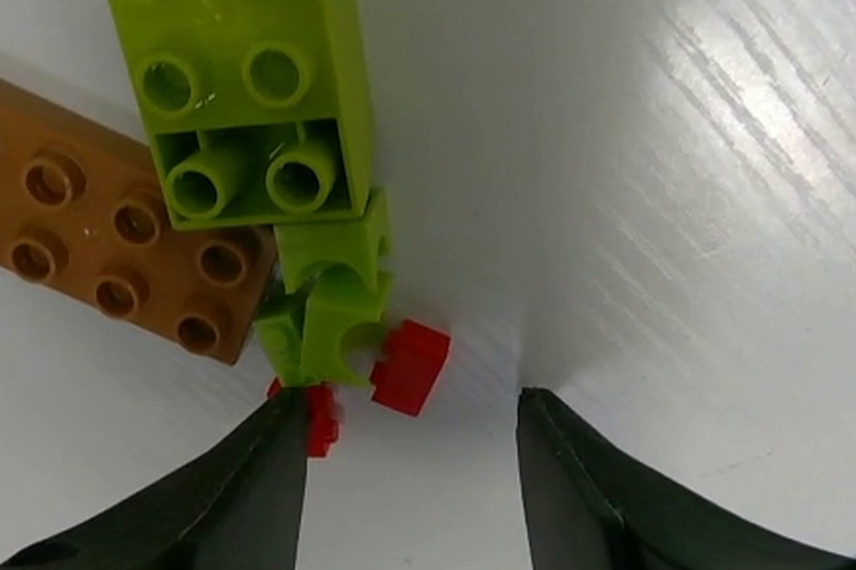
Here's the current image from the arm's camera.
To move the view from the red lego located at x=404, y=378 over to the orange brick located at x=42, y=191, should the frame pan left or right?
left

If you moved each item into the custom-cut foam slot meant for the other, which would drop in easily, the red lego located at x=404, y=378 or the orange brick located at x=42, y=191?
the red lego

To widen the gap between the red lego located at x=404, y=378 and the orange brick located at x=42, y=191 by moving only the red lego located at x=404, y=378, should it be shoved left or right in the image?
right

